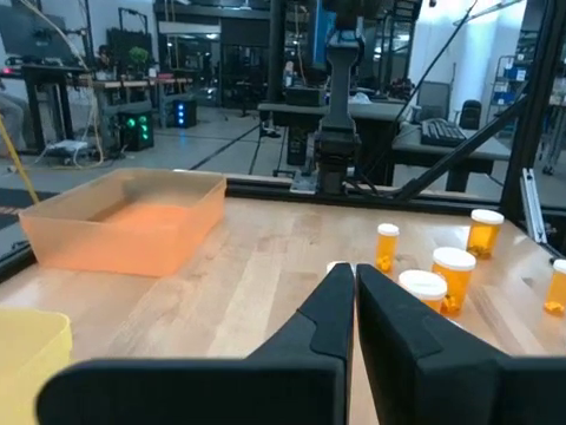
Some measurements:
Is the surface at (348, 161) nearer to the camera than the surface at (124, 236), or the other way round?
the surface at (124, 236)
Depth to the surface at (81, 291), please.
439 mm
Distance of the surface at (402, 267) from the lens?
513 mm
